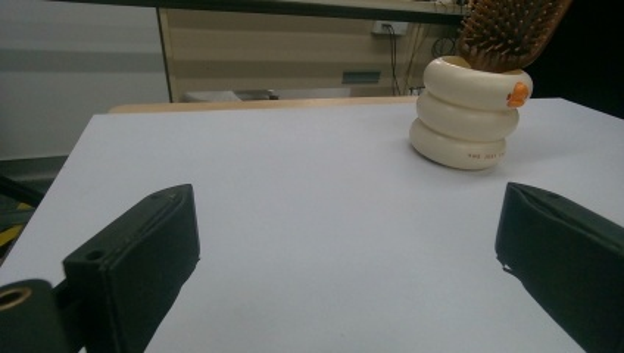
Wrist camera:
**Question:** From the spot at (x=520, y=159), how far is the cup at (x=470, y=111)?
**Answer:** 12.0 cm or so.

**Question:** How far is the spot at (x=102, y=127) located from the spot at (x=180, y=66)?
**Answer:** Straight line: 109.4 cm.

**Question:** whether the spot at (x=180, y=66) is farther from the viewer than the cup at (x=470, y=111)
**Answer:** yep

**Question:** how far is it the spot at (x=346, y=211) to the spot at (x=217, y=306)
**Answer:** About 12.3 cm.

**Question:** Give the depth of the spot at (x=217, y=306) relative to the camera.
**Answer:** I'd say 17.3 cm.

